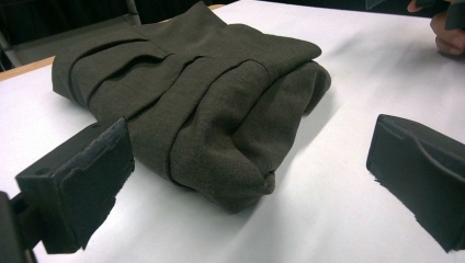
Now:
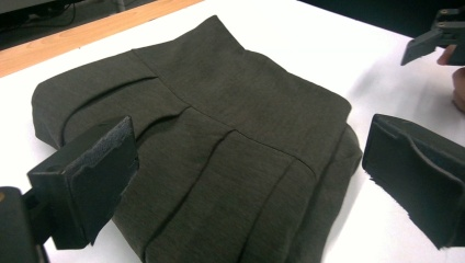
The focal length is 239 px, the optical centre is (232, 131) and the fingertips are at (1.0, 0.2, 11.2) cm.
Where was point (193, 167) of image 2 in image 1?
[167, 82]
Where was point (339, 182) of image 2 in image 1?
[299, 89]
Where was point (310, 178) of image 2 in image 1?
[261, 70]
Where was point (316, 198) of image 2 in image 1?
[273, 94]
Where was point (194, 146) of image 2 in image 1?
[170, 71]
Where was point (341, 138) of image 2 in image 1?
[305, 63]
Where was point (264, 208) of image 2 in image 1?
[214, 82]
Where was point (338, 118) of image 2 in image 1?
[302, 51]
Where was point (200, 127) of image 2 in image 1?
[177, 61]
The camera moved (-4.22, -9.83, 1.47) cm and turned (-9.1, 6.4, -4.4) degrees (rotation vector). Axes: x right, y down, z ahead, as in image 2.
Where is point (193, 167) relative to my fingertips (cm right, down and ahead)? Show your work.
In image 1: (167, 82)
Lens distortion: small
Corrected for the turn = (167, 82) rotated by (9.1, -6.4, 4.4) degrees = (139, 32)
Shift in y = 32 − 167 = -135 px
Pixels from centre = 32 − 131 = -99 px
Depth = (focal length × move down − pixels from centre × move ahead) / shift = (239 × (-9.83) − (-99) × 1.47) / (-135) = (-2349.37 − (-145.53)) / (-135) = -2203.84 / (-135) = 16.3 cm
Right of the camera = (x − centre x) × depth / focal length = (193 − 232) × 16.3 / 239 = -2.7 cm
Down from the camera = (y − centre y) × depth / focal length = (167 − 131) × 16.3 / 239 = 2.5 cm
Offset = (right, down, depth) − fingertips = (-2.7, 2.5, 16.3) − (1.0, 0.2, 11.2) = (-3.7, 2.3, 5.1) cm
Between the fingers? no
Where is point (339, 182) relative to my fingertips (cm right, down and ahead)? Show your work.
In image 1: (299, 89)
Lens distortion: small
Corrected for the turn = (299, 89) rotated by (9.1, -6.4, 4.4) degrees = (277, 54)
Shift in y = 54 − 182 = -128 px
Pixels from centre = 54 − 131 = -77 px
Depth = (focal length × move down − pixels from centre × move ahead) / shift = (239 × (-9.83) − (-77) × 1.47) / (-128) = (-2349.37 − (-113.19)) / (-128) = -2236.18 / (-128) = 17.5 cm
Right of the camera = (x − centre x) × depth / focal length = (339 − 232) × 17.5 / 239 = 7.8 cm
Down from the camera = (y − centre y) × depth / focal length = (182 − 131) × 17.5 / 239 = 3.7 cm
Offset = (right, down, depth) − fingertips = (7.8, 3.7, 17.5) − (1.0, 0.2, 11.2) = (6.8, 3.5, 6.3) cm
Between the fingers? no
